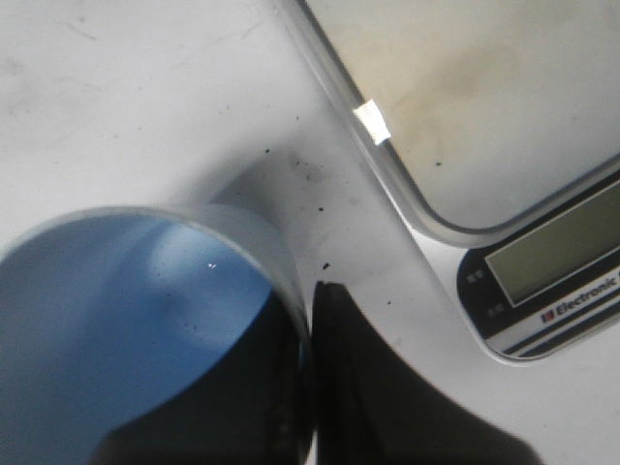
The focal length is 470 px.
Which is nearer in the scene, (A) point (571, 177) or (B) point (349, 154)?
(A) point (571, 177)

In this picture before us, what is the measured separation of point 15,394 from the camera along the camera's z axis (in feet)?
0.395

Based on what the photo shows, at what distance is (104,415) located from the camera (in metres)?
0.136

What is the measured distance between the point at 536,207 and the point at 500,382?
8.1 centimetres

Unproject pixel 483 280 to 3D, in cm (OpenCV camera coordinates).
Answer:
(6.0, 2.4, 16.4)

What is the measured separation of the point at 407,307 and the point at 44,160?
151mm

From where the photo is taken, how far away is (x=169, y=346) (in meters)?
0.173

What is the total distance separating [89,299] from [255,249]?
0.055 m

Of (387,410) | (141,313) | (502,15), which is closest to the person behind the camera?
(387,410)

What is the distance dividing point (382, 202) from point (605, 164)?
7.3 cm

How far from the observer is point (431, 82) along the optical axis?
0.463ft

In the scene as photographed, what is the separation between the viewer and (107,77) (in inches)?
7.03

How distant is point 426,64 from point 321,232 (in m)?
0.074

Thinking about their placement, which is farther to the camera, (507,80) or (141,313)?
(141,313)

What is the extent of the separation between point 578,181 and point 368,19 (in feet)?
0.263

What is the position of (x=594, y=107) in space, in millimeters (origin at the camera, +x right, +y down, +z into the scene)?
(84, -31, 142)

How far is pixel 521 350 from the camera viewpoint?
16.8 cm

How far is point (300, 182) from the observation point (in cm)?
18.2

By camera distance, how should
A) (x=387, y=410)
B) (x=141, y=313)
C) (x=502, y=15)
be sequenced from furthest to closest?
(x=141, y=313) > (x=502, y=15) > (x=387, y=410)

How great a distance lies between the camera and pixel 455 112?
14.2 cm

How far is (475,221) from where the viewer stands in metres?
0.147

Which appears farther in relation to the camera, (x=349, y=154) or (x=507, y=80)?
(x=349, y=154)

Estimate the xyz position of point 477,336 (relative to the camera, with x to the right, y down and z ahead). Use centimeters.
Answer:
(5.8, 4.4, 16.6)
